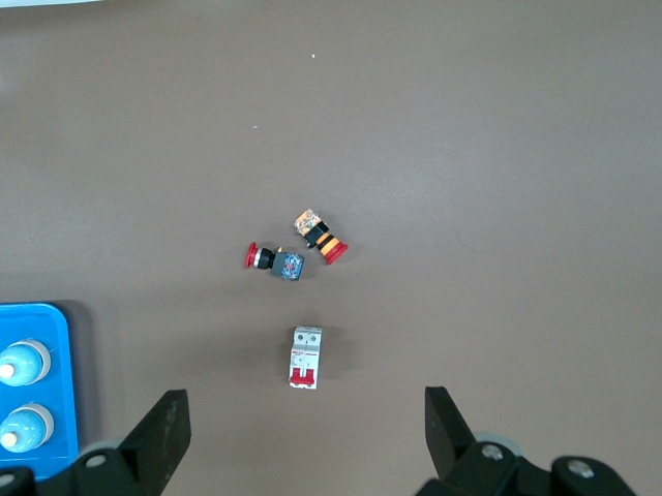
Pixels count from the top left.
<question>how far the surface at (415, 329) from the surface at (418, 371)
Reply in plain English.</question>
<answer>Close to 63 mm.</answer>
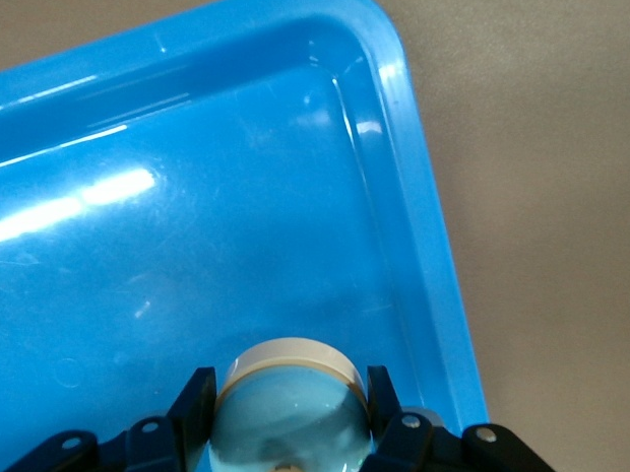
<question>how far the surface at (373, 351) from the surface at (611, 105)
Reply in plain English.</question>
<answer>Close to 160 mm.</answer>
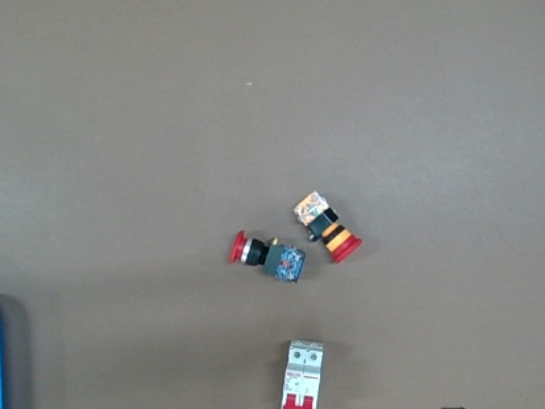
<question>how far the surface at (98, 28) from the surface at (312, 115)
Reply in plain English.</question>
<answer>Close to 259 mm.</answer>
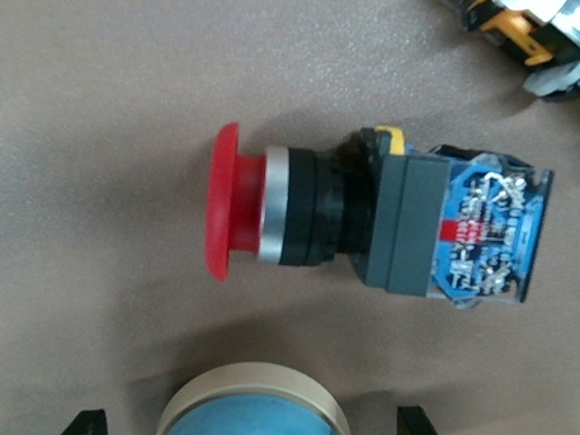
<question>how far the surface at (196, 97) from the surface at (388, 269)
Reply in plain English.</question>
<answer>Close to 69 mm.</answer>
